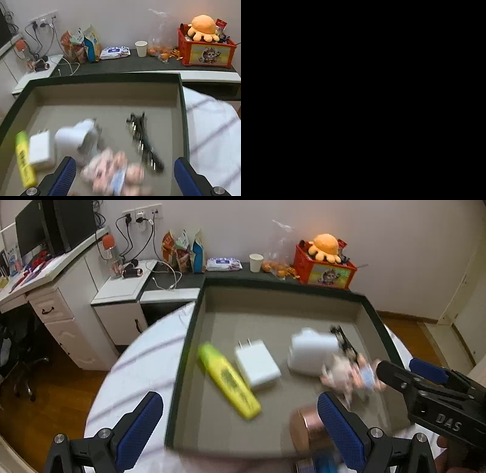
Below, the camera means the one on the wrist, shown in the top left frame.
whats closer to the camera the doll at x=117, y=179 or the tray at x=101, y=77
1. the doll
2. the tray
1.
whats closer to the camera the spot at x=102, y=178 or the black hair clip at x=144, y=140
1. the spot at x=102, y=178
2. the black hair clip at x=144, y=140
1.
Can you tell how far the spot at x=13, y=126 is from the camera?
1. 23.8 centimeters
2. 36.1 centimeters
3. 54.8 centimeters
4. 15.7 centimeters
1.
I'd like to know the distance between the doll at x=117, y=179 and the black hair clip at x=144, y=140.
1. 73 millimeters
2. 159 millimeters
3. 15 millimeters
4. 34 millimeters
1.
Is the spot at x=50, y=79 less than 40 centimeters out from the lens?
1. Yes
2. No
1.
